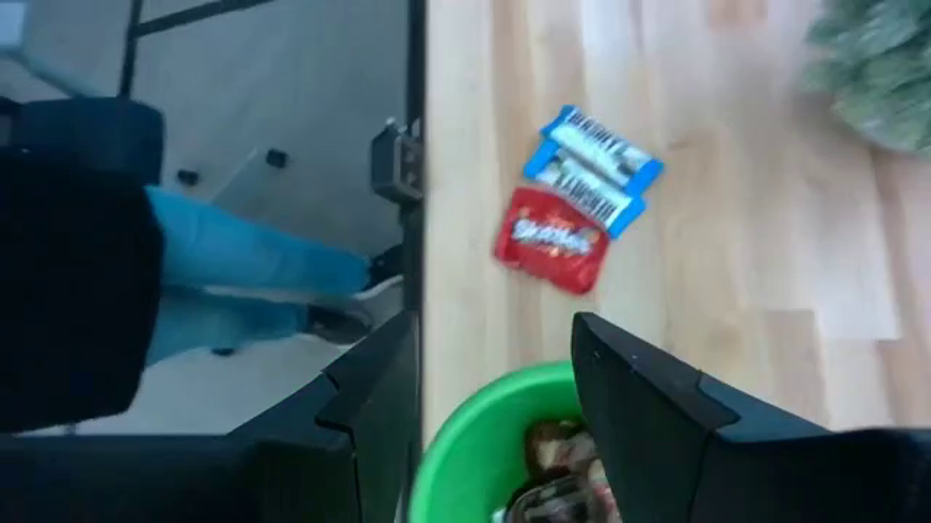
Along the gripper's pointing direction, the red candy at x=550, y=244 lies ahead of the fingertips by 10 inches.
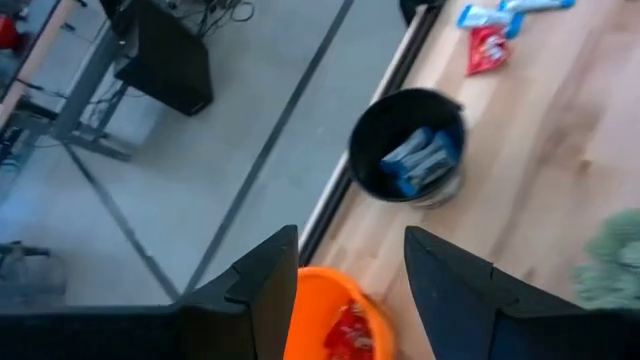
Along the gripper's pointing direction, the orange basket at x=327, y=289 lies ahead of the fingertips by 10 inches.
